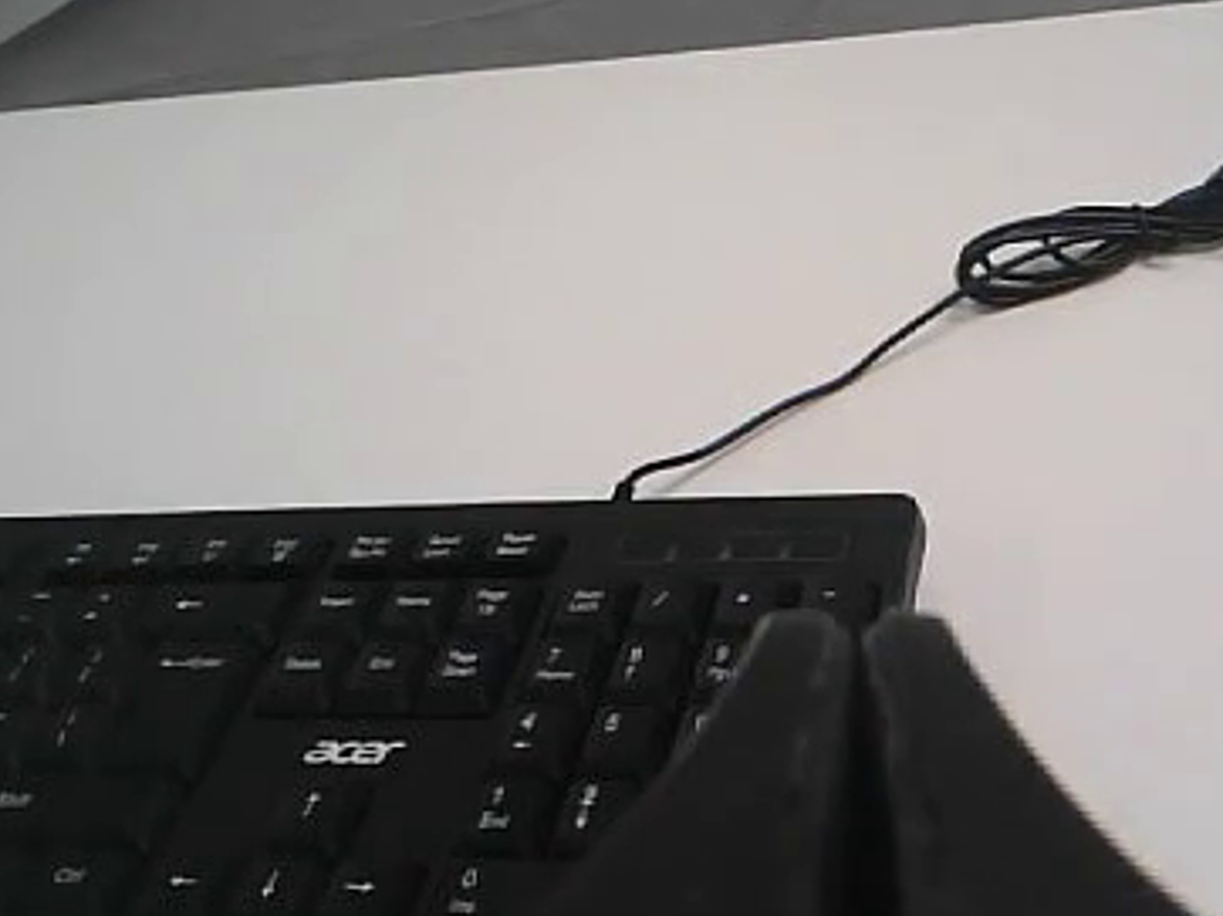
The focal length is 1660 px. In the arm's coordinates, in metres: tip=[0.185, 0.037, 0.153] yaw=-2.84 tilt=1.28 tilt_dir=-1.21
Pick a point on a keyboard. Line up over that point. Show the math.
Keyboard: pixel (163, 775)
Spot straight below the gripper: below the picture
Offset right in the picture: about -0.175 m
Offset up in the picture: about 0.159 m
Picture right, in the arm's axes = (cos(yaw), sin(yaw)) = (cos(-2.84), sin(-2.84)) = (-0.955, -0.297)
Picture up, in the arm's axes = (-sin(yaw), cos(yaw)) = (0.297, -0.955)
Move = offset right * picture right + offset up * picture up = -0.175 * (-0.955, -0.297) + 0.159 * (0.297, -0.955) = (0.214, -0.100) m
Goal = tip + move = (0.185, 0.037) + (0.214, -0.100) = (0.399, -0.063) m
Length of the move = sqrt(0.214^2 + (-0.100)^2) = 0.236 m
Lined up to begin with (within 0.02 m)? 0.236 >= 0.02, so no
